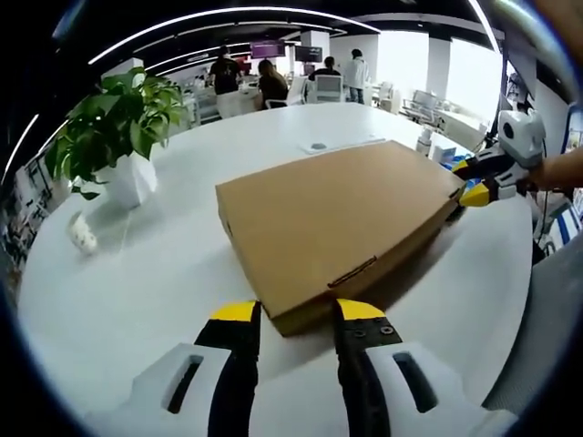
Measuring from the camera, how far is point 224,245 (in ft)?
0.829

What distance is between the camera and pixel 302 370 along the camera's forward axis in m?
0.137

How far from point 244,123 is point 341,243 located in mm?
760

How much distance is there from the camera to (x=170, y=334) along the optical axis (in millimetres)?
153

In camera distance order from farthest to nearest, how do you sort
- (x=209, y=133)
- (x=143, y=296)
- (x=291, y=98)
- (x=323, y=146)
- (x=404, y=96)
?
(x=404, y=96) > (x=291, y=98) > (x=209, y=133) > (x=323, y=146) > (x=143, y=296)

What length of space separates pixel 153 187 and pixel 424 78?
193.13 inches

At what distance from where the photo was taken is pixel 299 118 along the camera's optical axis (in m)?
0.713

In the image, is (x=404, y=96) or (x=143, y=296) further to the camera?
(x=404, y=96)

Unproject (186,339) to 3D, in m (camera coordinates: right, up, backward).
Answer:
(-0.123, -0.135, -0.153)

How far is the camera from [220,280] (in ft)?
0.694

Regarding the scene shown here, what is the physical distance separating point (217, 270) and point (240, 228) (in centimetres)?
11.1

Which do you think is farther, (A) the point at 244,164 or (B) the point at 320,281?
(A) the point at 244,164

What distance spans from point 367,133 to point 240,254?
1.990 feet

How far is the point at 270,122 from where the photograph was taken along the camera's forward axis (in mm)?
690

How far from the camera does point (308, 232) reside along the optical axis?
0.140m

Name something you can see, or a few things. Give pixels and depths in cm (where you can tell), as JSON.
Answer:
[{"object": "round white table", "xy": [137, 300]}, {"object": "flat brown cardboard shoe box", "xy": [337, 223], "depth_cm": 14.5}, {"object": "white pot", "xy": [127, 173]}]

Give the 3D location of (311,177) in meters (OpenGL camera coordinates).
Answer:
(0.014, 0.039, -0.190)

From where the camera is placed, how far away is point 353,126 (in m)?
0.631
